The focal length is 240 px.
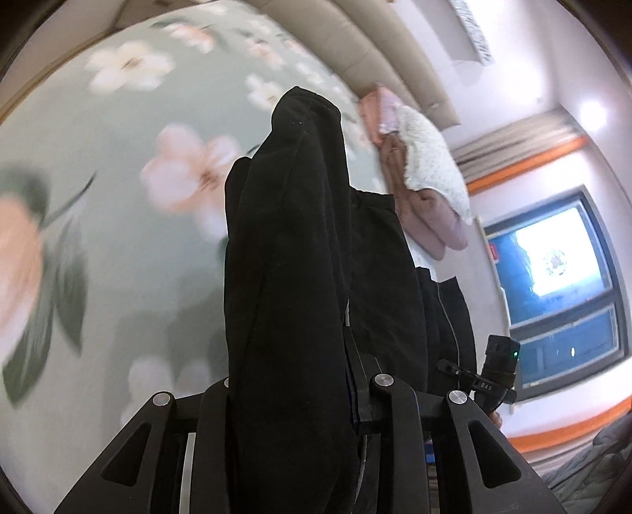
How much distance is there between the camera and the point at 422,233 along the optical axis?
1.10 m

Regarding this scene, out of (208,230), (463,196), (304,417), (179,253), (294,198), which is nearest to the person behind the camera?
(304,417)

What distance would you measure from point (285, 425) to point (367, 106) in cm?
171.1

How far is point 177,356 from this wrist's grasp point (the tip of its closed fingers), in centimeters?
18.5

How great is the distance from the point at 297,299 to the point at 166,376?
223 millimetres

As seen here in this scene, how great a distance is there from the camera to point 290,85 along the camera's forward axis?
68.9 centimetres

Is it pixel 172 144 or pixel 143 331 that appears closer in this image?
pixel 143 331

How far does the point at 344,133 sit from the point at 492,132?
200.4cm

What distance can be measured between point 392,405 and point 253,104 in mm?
643

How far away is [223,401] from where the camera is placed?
0.217 feet

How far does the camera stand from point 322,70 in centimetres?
107.6

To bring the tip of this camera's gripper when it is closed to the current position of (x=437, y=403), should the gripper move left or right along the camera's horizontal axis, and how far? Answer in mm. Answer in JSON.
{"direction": "right", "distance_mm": 44}

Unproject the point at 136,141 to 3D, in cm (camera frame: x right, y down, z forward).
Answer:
(-25.3, -18.8, 25.1)

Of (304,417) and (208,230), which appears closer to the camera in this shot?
(304,417)

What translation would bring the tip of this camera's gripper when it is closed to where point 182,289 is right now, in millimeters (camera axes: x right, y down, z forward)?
(-149, -13, 127)

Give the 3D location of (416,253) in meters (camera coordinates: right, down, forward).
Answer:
(0.524, -0.086, 1.120)

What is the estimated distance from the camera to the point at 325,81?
3.375 feet

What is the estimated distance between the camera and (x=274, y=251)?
84 mm

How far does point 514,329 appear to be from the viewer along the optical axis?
1440 millimetres

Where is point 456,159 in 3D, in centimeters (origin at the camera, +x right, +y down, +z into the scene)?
(147.2, -112.0, 196.2)

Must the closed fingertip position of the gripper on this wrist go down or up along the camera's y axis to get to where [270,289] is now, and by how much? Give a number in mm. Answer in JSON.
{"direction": "up", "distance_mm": 29}

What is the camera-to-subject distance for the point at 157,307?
0.23 m

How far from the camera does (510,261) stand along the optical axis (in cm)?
162.7

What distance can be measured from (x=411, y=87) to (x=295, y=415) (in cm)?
202.3

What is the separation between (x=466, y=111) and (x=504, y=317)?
1.83 m

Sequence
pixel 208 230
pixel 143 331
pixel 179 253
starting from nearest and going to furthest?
1. pixel 143 331
2. pixel 179 253
3. pixel 208 230

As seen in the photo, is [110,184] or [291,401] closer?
[291,401]
